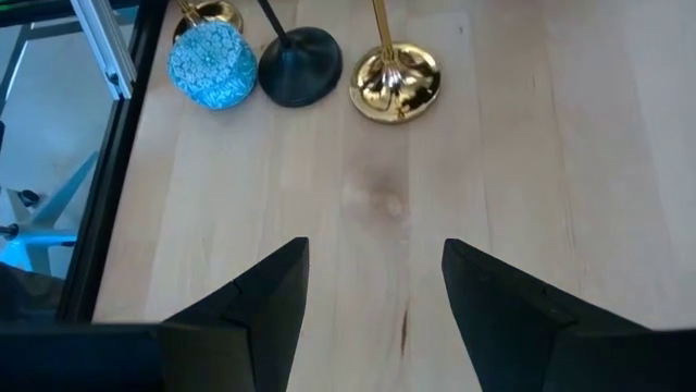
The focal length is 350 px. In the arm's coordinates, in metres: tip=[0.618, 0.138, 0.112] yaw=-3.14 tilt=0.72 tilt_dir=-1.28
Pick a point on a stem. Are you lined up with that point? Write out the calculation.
Stem: at (281, 36)
Spot straight below the gripper: (410, 283)
Offset right in the picture: about -0.076 m
Offset up in the picture: about 0.165 m
Picture right, in the arm's axes = (cos(yaw), sin(yaw)) = (cos(-3.14), sin(-3.14)) = (-1.000, -0.002)
Picture up, in the arm's axes = (-sin(yaw), cos(yaw)) = (0.002, -1.000)
Move = offset right * picture right + offset up * picture up = -0.076 * (-1.000, -0.002) + 0.165 * (0.002, -1.000) = (0.076, -0.165) m
Goal = tip + move = (0.618, 0.138) + (0.076, -0.165) = (0.694, -0.027) m
Distance to move = sqrt(0.076^2 + (-0.165)^2) = 0.182 m
Lined up (within 0.02 m)? 0.182 >= 0.02, so no
